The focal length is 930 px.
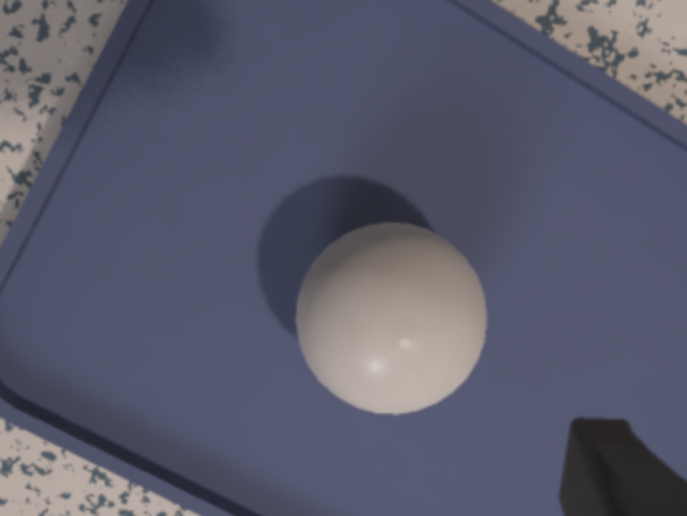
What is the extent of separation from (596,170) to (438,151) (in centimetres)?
5.3

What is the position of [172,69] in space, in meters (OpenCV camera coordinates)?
(-0.053, -0.058, 0.287)

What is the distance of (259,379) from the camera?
307mm

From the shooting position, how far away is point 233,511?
0.307m

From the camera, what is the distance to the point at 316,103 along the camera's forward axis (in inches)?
11.50

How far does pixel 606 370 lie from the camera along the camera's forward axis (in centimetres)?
31.6

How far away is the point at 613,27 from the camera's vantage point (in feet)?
0.979

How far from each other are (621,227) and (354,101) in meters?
0.098

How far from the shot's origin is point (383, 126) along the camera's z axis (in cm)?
29.5

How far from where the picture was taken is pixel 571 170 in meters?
0.303

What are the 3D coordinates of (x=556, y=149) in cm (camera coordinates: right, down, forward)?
(6.9, -3.5, 30.1)

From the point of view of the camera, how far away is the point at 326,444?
0.313m
